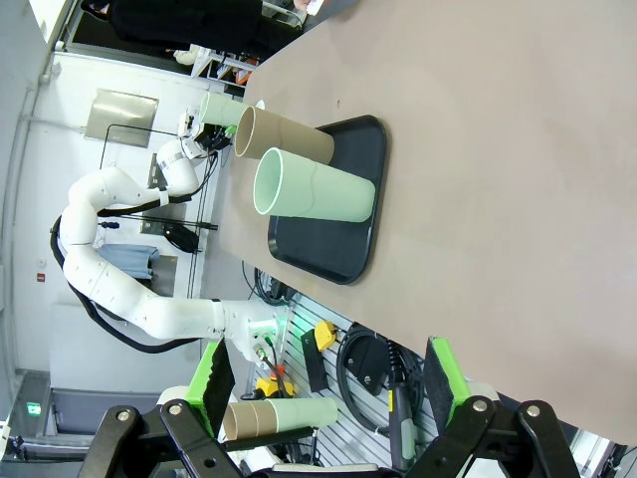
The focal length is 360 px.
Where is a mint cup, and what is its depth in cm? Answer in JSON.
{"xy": [295, 186], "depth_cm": 42.9}
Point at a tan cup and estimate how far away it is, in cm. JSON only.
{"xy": [264, 129], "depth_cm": 53.2}
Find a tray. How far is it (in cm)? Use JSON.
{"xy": [332, 249], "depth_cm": 59.3}
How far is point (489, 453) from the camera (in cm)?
8.8
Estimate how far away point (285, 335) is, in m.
0.984
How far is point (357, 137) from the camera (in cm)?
56.3
